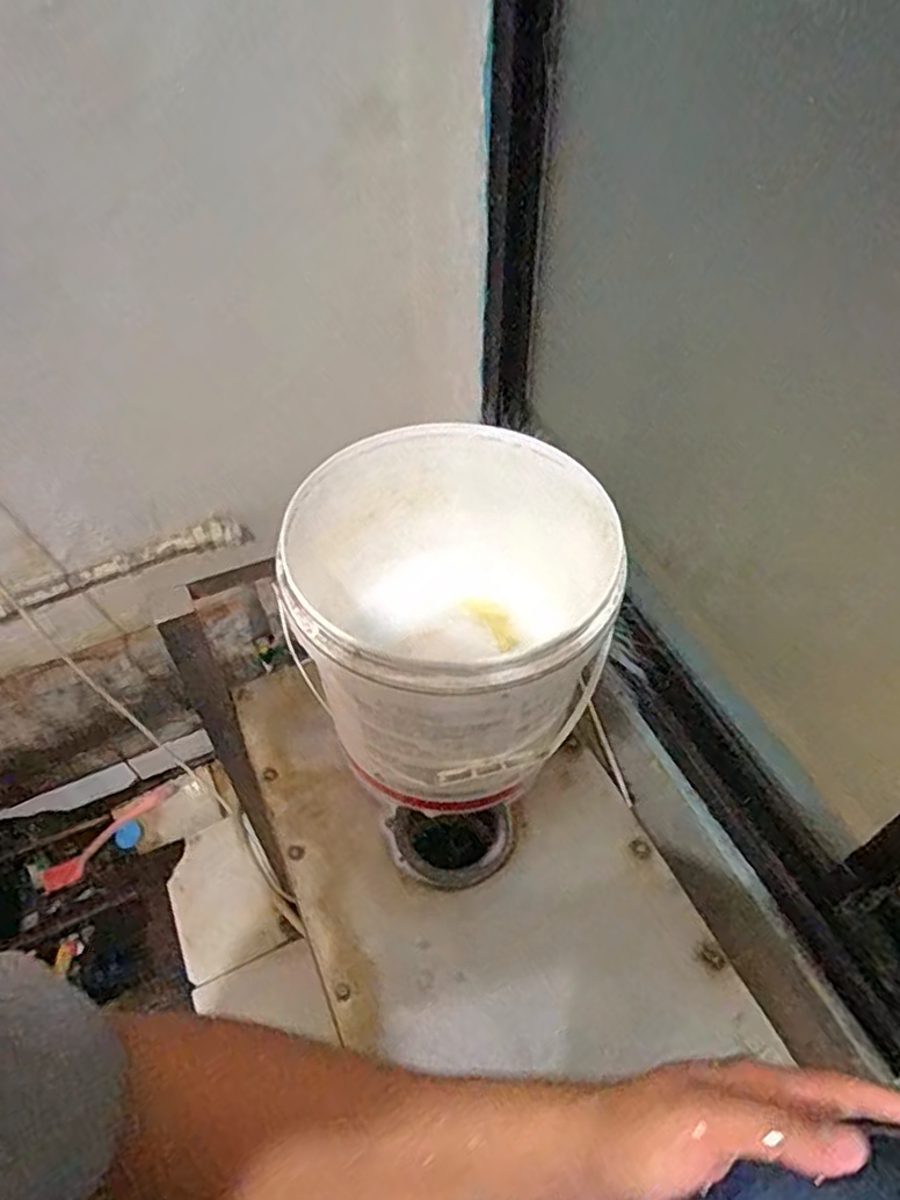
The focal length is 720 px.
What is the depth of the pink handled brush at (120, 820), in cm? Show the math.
Opposite edges: (41, 890), (174, 782)
Actual size parallel to the image plane ≈ 38.5 cm
Size in pixels = √((174 − 41)² + (890 − 782)²) = 171 px
Distance = focal length × actual size / size in pixels = 720 × 38.5 / 171 = 162.1 cm
